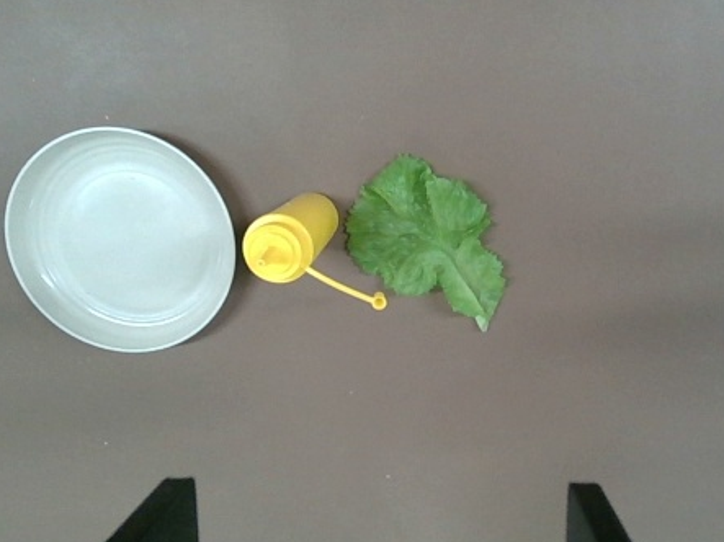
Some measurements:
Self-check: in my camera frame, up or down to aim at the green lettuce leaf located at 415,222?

up

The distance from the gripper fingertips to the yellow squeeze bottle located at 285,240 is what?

27.1 centimeters

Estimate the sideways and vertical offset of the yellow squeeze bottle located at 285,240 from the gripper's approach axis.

8.0 centimeters left, then 4.8 centimeters up

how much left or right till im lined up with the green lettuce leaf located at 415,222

0.3 centimeters right

